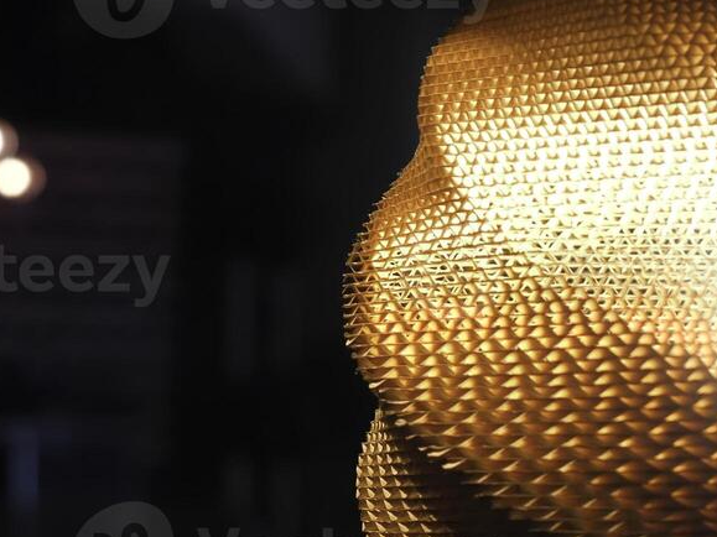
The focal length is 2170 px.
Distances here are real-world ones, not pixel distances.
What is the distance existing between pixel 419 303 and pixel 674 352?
0.10 m

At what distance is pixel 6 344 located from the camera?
236 inches

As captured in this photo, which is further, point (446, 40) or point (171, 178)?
point (171, 178)

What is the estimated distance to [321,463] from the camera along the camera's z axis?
5.77 m

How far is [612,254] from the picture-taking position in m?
0.67

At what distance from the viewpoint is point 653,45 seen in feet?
2.19

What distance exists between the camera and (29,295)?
238 inches

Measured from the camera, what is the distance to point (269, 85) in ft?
19.1

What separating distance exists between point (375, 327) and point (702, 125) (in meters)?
0.14

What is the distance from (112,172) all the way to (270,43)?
21.6 inches

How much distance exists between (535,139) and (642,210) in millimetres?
46

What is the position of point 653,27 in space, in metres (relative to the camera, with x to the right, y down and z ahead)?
(0.09, -0.07, 0.67)

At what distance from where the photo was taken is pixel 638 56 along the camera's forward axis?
2.19ft

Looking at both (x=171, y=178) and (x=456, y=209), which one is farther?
(x=171, y=178)

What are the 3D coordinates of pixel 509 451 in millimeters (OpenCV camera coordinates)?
(47, 57, 678)

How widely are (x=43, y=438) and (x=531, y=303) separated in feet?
17.4

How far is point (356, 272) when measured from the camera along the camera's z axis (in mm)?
771

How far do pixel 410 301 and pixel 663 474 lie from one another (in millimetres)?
119

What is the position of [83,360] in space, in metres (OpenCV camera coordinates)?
(-0.76, 0.26, 6.00)

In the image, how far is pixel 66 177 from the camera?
19.3 feet

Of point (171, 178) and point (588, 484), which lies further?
point (171, 178)
